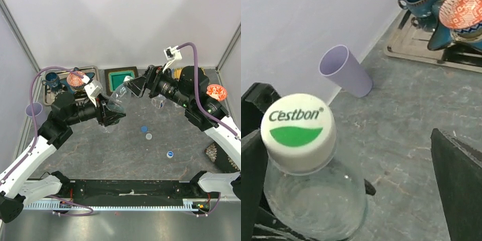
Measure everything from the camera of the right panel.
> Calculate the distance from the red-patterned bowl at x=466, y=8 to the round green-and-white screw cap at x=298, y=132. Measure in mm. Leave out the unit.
656
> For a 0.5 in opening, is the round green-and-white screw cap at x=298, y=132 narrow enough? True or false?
False
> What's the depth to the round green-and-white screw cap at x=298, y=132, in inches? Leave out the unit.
5
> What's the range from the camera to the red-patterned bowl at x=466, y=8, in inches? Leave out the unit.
27
